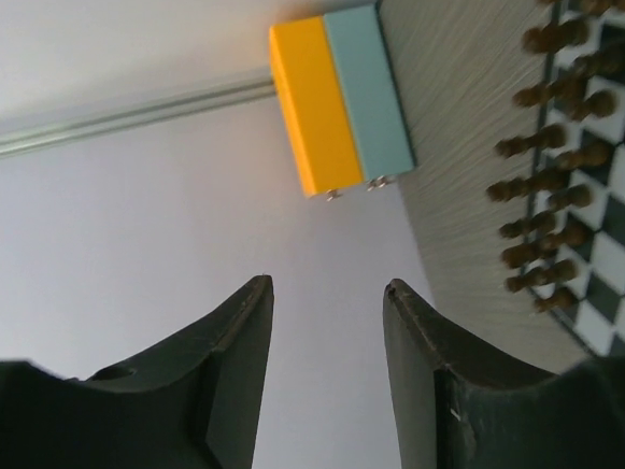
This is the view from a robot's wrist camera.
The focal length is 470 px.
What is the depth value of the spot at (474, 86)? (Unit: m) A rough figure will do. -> Depth: 0.43 m.
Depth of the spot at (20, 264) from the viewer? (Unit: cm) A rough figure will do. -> Looks like 77 cm.
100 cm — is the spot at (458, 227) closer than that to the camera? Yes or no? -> yes
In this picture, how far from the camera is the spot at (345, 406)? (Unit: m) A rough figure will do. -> It's 0.79 m away.
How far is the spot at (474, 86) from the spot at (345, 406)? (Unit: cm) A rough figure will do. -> approx 57 cm
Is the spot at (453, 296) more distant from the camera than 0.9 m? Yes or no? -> no
